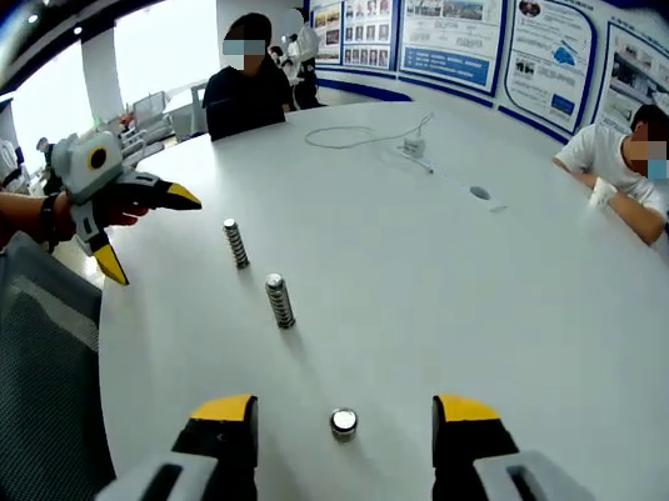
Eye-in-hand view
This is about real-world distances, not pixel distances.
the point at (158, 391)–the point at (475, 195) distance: 19.9 in
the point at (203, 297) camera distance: 9.7 in
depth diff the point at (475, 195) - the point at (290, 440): 9.7 in
